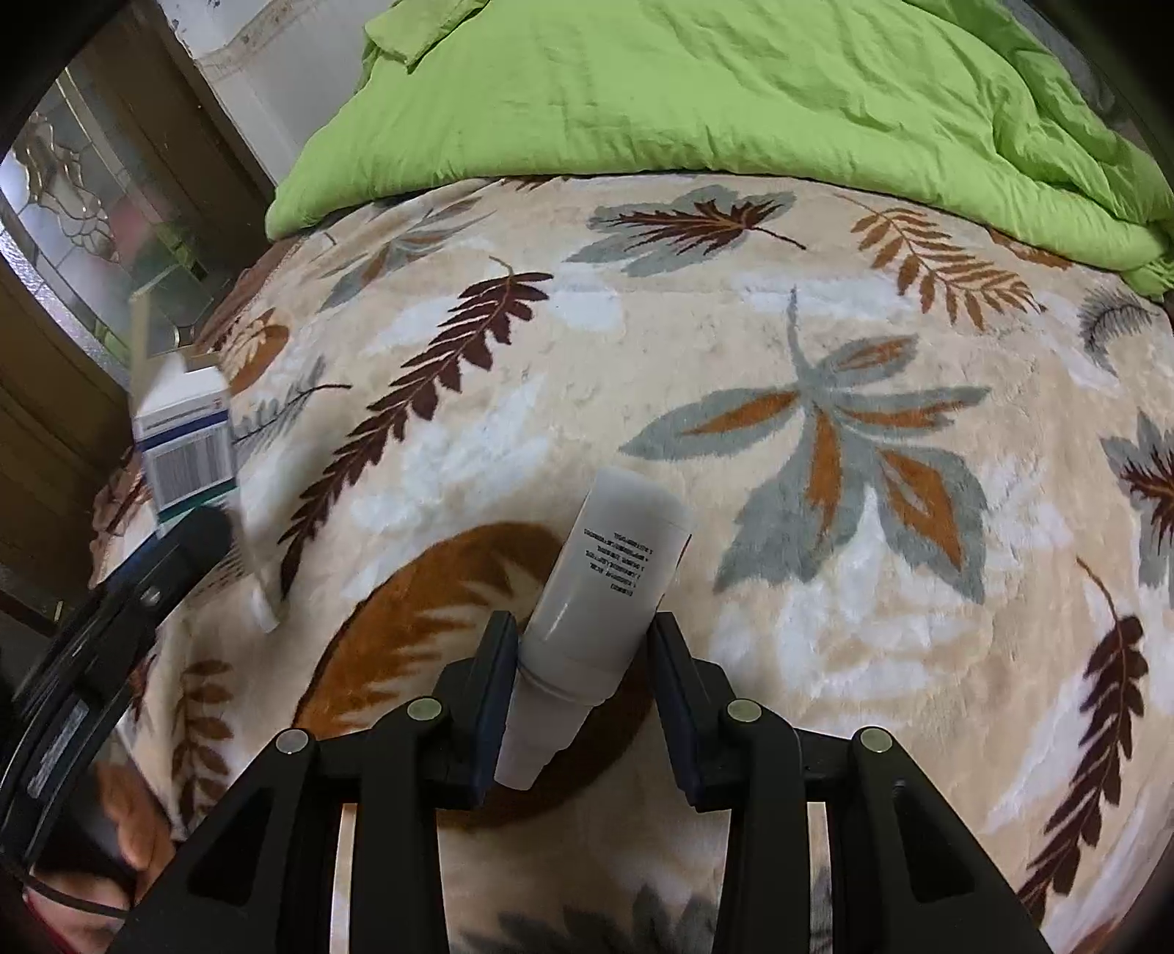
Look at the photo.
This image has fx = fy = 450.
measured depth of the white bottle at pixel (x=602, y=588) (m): 0.106
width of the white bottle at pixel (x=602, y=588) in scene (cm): 2.7
